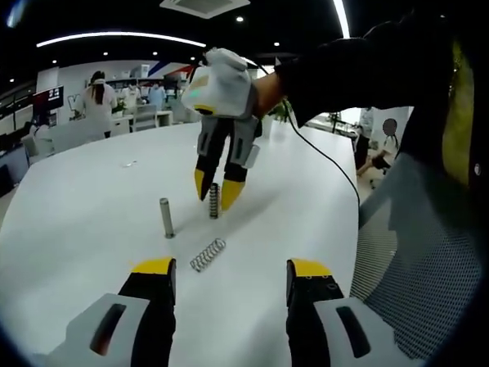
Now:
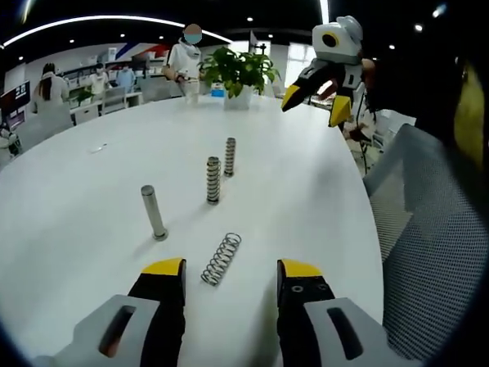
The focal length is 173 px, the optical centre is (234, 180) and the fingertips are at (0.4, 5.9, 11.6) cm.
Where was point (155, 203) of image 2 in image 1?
[169, 211]
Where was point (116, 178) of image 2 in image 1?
[141, 190]
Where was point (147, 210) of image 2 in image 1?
[161, 214]
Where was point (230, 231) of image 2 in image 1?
[218, 237]
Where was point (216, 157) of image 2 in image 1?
[216, 183]
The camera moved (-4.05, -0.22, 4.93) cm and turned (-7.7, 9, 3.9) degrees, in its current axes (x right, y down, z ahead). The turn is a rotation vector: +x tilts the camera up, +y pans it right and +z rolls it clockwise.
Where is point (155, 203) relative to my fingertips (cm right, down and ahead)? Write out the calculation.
In image 1: (169, 211)
Lens distortion: small
Corrected for the turn = (169, 211) rotated by (7.7, -9, -3.9) degrees = (139, 194)
Shift in x = 139 - 155 = -16 px
Pixels from centre = 139 - 234 = -95 px
Depth = (focal length * move right - pixels from centre * move ahead) / shift = (173 * (-4.05) - (-95) * 4.93) / (-16) = (-700.65 - (-468.35)) / (-16) = -232.3 / (-16) = 14.5 cm
Right of the camera ≈ -7.2 cm
Down from the camera ≈ 2.1 cm
From the fingertips = (right, down, depth) - fingertips = (-7.2, 2.1, 14.5) - (0.4, 5.9, 11.6) = (-7.6, -3.8, 2.9) cm
Between the fingers? no
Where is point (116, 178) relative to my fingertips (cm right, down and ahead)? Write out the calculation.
In image 1: (141, 190)
Lens distortion: too large to triangulate
Estimated depth ≈ 23.9 cm
Right of the camera ≈ -19.5 cm
Down from the camera ≈ -0.4 cm
From the fingertips = (right, down, depth) - fingertips = (-19.5, -0.4, 23.9) - (0.4, 5.9, 11.6) = (-19.9, -6.3, 12.3) cm
Between the fingers? no
